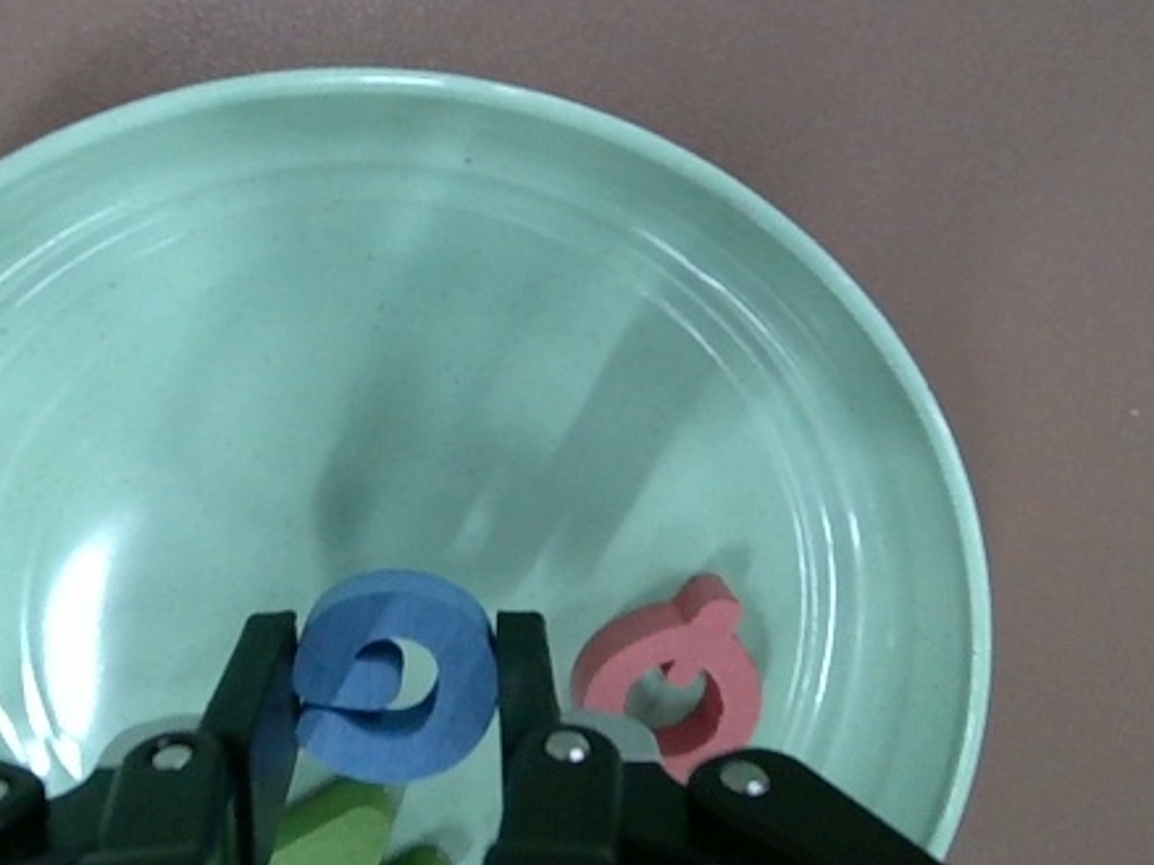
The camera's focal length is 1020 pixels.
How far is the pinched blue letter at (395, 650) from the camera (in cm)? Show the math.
Actual span ≈ 3.1 cm
Opposite edges: (395, 571), (395, 784)
Apparent span = 784 - 571 = 213 px
Distance = focal length × actual span / apparent span = 1020 × 3.1 / 213 = 14.8 cm
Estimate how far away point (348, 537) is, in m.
0.174
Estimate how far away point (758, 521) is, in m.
0.176
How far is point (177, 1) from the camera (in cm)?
15.7
